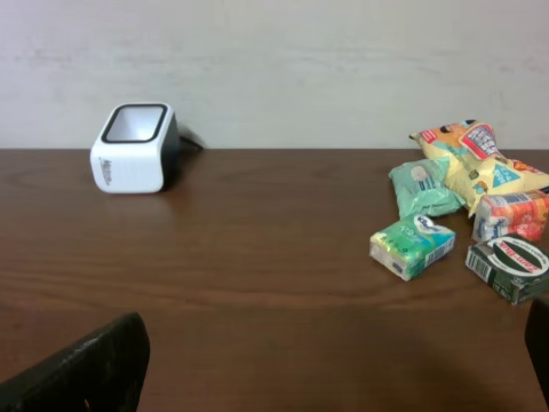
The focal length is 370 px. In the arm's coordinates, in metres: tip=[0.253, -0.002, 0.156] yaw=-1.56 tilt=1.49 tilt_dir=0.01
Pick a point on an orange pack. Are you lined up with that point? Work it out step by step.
Orange pack: at (511, 215)
Spot straight below the gripper: below the picture
Gap right in the picture ~ 0.182 m
Gap up in the picture ~ 0.253 m
Picture right, in the arm's axes = (cos(yaw), sin(yaw)) = (cos(-1.56), sin(-1.56)) = (0.011, -1.000)
Picture up, in the arm's axes = (-sin(yaw), cos(yaw)) = (1.000, 0.011)
Move = gap right * picture right + gap up * picture up = 0.182 * (0.011, -1.000) + 0.253 * (1.000, 0.011) = (0.255, -0.179) m
New position = tip + move = (0.253, -0.002) + (0.255, -0.179) = (0.508, -0.181) m
Distance to move = sqrt(0.255**2 + (-0.179)**2) = 0.312 m
Lined up (within 0.02 m)? 0.312 >= 0.02, so no
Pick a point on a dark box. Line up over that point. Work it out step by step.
Dark box: at (515, 269)
Spot straight below the gripper: below the picture
Gap right in the picture ~ 0.165 m
Gap up in the picture ~ 0.193 m
Picture right, in the arm's axes = (cos(yaw), sin(yaw)) = (cos(-1.56), sin(-1.56)) = (0.011, -1.000)
Picture up, in the arm's axes = (-sin(yaw), cos(yaw)) = (1.000, 0.011)
Move = gap right * picture right + gap up * picture up = 0.165 * (0.011, -1.000) + 0.193 * (1.000, 0.011) = (0.195, -0.163) m
New position = tip + move = (0.253, -0.002) + (0.195, -0.163) = (0.448, -0.165) m
Distance to move = sqrt(0.195**2 + (-0.163)**2) = 0.254 m
Already lined up (within 0.02 m)? 0.254 >= 0.02, so no
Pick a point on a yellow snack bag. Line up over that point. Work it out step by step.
Yellow snack bag: at (480, 161)
Spot straight below the gripper: below the picture
Gap right in the picture ~ 0.185 m
Gap up in the picture ~ 0.358 m
Picture right, in the arm's axes = (cos(yaw), sin(yaw)) = (cos(-1.56), sin(-1.56)) = (0.011, -1.000)
Picture up, in the arm's axes = (-sin(yaw), cos(yaw)) = (1.000, 0.011)
Move = gap right * picture right + gap up * picture up = 0.185 * (0.011, -1.000) + 0.358 * (1.000, 0.011) = (0.360, -0.181) m
New position = tip + move = (0.253, -0.002) + (0.360, -0.181) = (0.613, -0.183) m
Distance to move = sqrt(0.360**2 + (-0.181)**2) = 0.403 m
Already lined up (within 0.02 m)? 0.403 >= 0.02, so no
